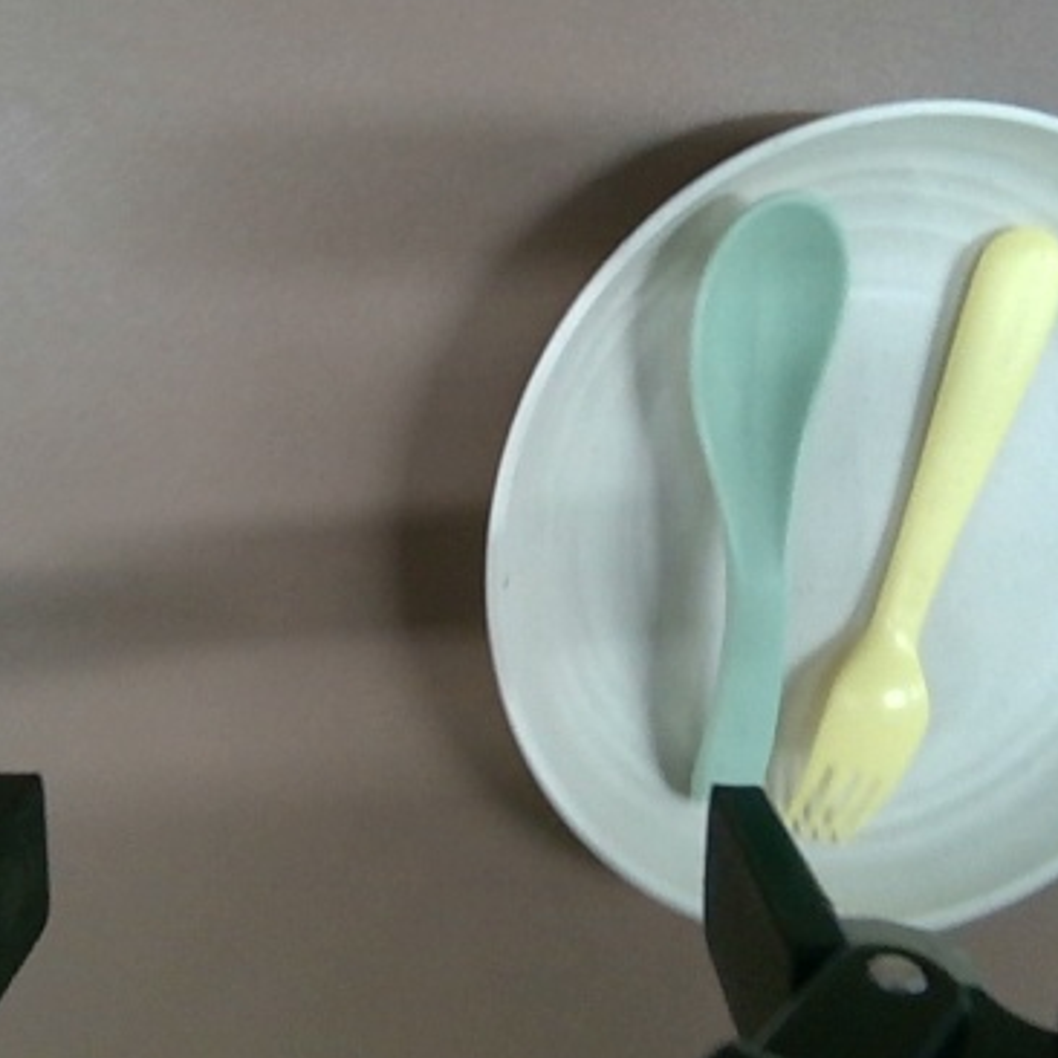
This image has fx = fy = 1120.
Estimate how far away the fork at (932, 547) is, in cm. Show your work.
Real size ≈ 16.0 cm
Edge pixels: (830, 838), (1045, 230)
Size in pixels = √((1045 − 830)² + (838 − 230)²) = 645 px
Distance from the camera = focal length × real size ÷ size in pixels = 1120 × 16.0 ÷ 645 = 27.8 cm
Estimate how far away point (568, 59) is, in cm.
24.4
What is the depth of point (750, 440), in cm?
25.5
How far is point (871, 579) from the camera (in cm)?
28.2
